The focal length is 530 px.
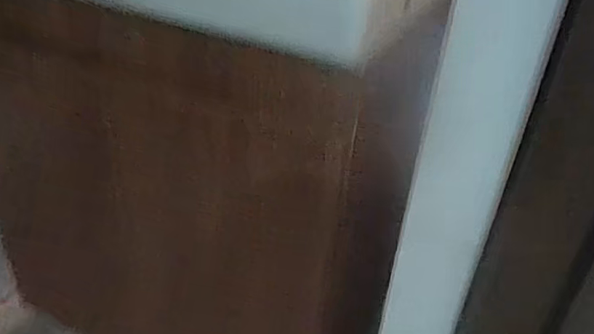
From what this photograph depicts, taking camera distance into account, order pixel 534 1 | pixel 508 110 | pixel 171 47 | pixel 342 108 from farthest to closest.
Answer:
pixel 171 47, pixel 342 108, pixel 508 110, pixel 534 1

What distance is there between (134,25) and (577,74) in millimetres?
415

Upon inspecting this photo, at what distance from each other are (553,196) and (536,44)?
8.0cm

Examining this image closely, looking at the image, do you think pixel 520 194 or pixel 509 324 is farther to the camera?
pixel 509 324

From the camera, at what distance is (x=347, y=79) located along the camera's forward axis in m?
0.47

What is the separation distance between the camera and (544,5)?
248mm

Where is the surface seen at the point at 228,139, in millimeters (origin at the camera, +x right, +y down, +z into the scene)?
(-69, -28, 556)

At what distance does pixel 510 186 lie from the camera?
0.965 ft

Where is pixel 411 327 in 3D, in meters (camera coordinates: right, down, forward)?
(0.085, 0.118, 0.384)

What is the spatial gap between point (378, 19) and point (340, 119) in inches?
3.69

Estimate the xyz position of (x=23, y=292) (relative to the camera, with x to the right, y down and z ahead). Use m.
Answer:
(-0.462, 0.216, 0.928)

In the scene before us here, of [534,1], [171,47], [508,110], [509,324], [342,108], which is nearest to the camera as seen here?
[534,1]

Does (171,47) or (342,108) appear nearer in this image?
(342,108)

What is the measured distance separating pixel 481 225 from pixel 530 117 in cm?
7.4

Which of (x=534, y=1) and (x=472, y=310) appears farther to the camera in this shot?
(x=472, y=310)

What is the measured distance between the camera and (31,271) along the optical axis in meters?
0.90

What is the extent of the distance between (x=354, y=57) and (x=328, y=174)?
4.51 inches

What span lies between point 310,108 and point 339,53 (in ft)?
0.21

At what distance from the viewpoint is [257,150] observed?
0.55 metres

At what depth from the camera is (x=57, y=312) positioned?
0.96m

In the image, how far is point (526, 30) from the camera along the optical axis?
257 millimetres

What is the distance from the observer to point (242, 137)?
0.55m

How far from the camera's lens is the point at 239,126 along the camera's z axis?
1.787 feet
